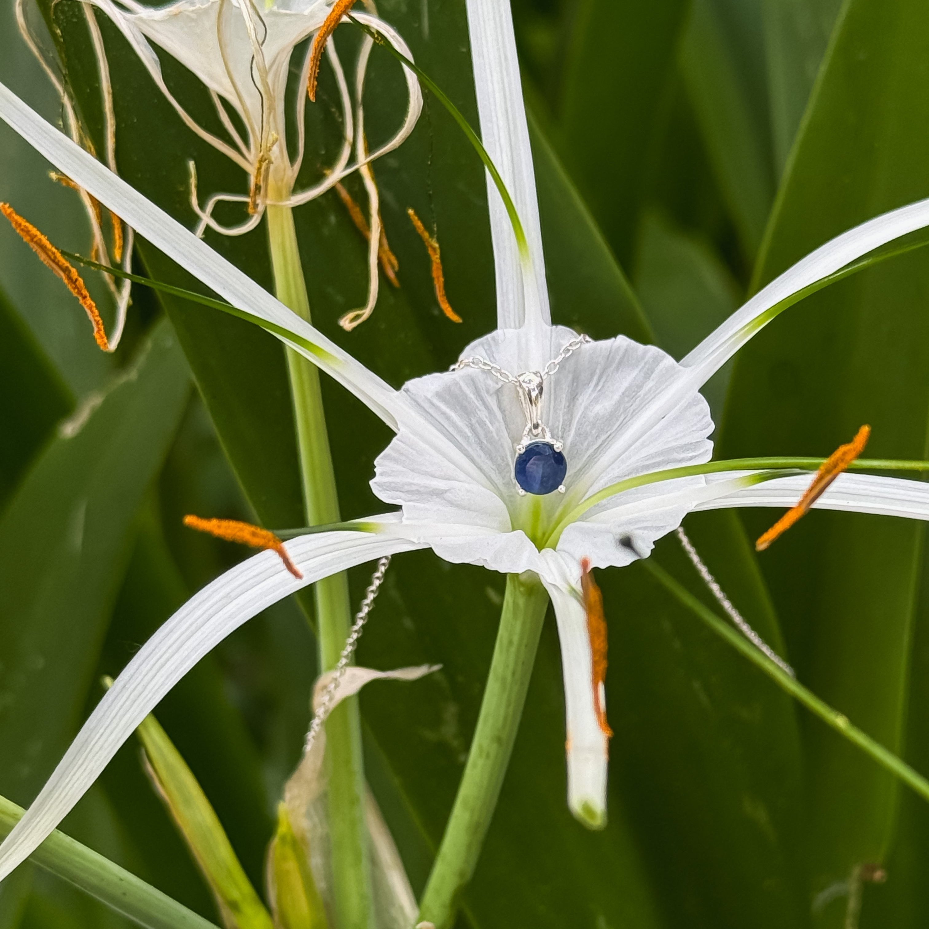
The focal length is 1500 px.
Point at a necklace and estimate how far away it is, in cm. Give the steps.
Position in the image: (536, 436)
Edge pixels: (525, 371), (543, 495)
Span in the image = sqrt((543 - 525)^2 + (495 - 371)^2) = 125 px
Physical span ≈ 1.9 cm
Distance = focal length * physical span / span in the image = 1500 * 1.9 / 125 = 22.8 cm
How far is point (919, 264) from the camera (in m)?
0.306
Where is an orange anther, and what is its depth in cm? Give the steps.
Position in the image: (595, 642)
Edge pixels: (586, 558), (607, 737)
Span in the image = sqrt((607 - 586)^2 + (737 - 558)^2) = 180 px
Physical span ≈ 2.4 cm
Distance = focal length * physical span / span in the image = 1500 * 2.4 / 180 = 20.0 cm
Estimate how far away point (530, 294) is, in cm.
23.8
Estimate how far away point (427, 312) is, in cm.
30.0
